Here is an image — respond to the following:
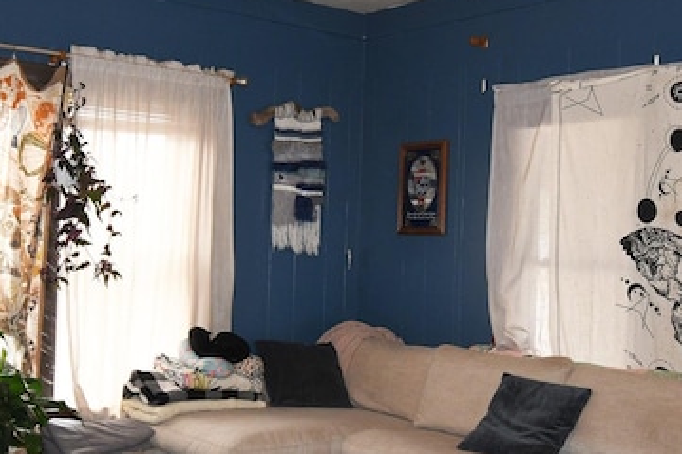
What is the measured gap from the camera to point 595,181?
4.44 m

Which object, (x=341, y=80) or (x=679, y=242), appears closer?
(x=679, y=242)

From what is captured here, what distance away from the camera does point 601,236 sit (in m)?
4.40

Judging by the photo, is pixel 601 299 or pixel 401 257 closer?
pixel 601 299

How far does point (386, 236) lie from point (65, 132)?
6.35ft

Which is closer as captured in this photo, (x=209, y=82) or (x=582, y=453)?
(x=582, y=453)

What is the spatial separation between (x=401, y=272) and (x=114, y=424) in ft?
6.18

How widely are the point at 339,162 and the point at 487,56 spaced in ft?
3.71

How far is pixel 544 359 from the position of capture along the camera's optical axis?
433 cm

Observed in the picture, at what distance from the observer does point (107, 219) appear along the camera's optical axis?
4.65m

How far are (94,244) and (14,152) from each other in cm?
56

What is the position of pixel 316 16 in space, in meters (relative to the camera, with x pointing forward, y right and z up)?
(5.56, -0.14, 1.21)

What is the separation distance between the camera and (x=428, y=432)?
4381 millimetres

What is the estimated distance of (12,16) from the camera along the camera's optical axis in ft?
14.5

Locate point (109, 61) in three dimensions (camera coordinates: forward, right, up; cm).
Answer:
(464, -112, 80)

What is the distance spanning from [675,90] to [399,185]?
1.76m

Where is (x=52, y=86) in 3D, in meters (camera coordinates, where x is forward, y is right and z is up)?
(4.52, -1.36, 0.66)

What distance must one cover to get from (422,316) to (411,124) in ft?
3.55

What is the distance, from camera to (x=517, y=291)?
474cm

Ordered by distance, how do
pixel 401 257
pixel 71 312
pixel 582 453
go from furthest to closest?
pixel 401 257 > pixel 71 312 > pixel 582 453

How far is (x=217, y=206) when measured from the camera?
505 centimetres

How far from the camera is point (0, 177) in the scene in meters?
4.35

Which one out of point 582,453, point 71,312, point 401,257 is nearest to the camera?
point 582,453
